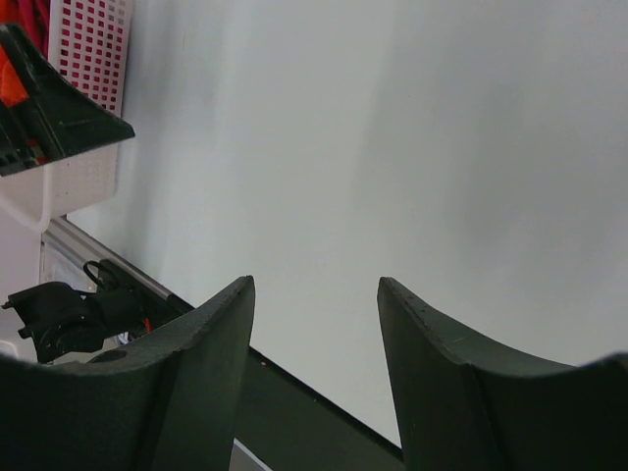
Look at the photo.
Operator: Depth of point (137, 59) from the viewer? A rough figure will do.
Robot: The range from the camera to point (137, 59) is 50 centimeters.
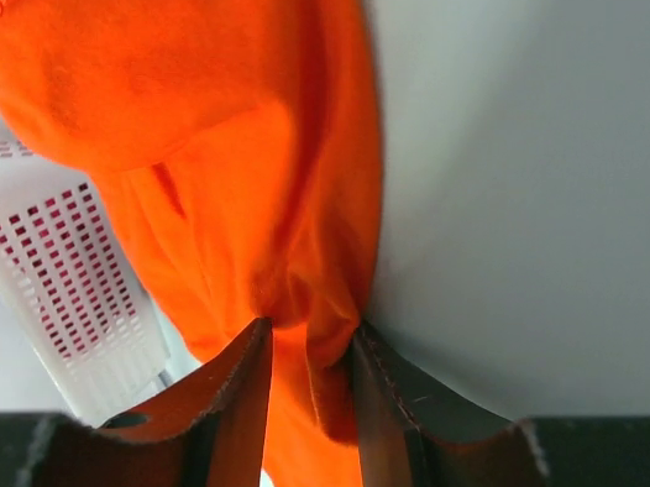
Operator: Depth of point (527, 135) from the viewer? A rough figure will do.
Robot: The range from the camera to point (527, 135) is 9 centimeters.
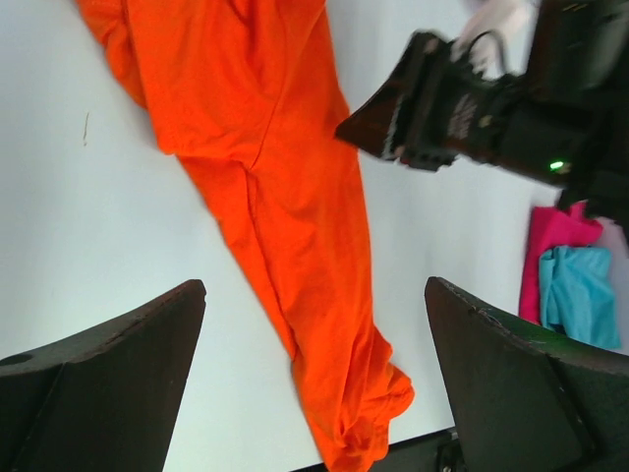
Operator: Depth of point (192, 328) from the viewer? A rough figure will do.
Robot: The range from the camera to point (192, 328) is 13 centimeters.
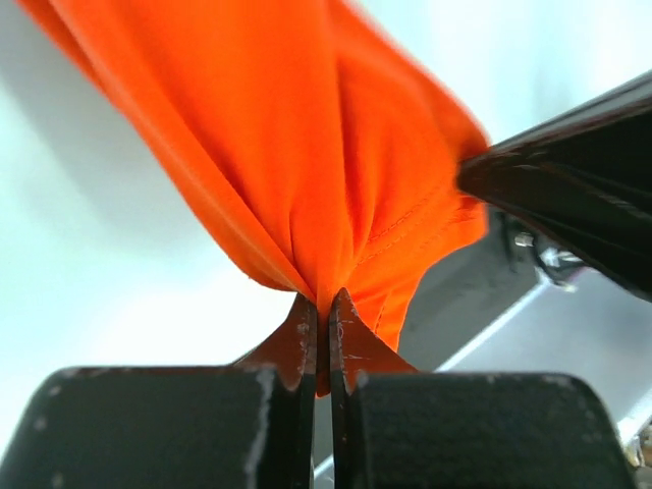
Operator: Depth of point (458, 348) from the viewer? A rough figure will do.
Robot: The range from the camera to point (458, 348) is 36 centimeters.
